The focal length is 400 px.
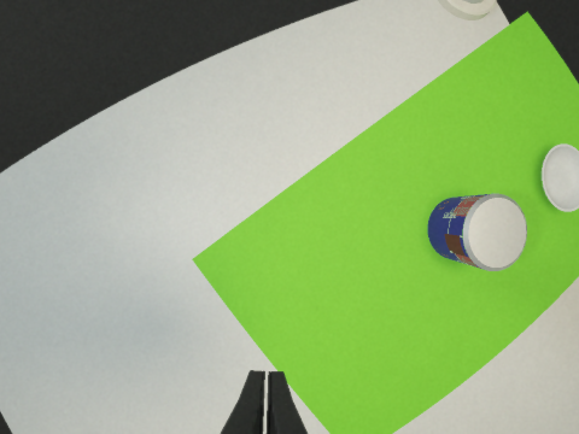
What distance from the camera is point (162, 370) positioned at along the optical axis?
0.455 meters

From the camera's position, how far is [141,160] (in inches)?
17.79

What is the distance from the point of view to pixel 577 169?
0.438 m

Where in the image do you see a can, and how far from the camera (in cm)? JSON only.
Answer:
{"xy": [479, 230], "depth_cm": 34.1}

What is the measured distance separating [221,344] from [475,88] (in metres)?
0.446

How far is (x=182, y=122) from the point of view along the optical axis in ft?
1.479

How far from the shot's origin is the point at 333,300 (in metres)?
0.452

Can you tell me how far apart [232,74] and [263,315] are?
28.8 centimetres

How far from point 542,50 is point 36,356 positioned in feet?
2.723

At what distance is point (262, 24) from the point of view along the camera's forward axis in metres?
1.209

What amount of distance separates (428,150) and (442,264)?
137 mm

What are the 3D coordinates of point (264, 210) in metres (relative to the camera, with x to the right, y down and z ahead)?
(-0.028, -0.008, 0.452)

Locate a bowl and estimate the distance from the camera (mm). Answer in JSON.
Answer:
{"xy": [565, 177], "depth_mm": 445}

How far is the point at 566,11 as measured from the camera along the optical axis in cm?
120.1

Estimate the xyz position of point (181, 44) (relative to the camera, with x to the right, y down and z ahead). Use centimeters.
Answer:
(-35.6, -58.1, 121.1)

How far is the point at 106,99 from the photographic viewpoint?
1.215m
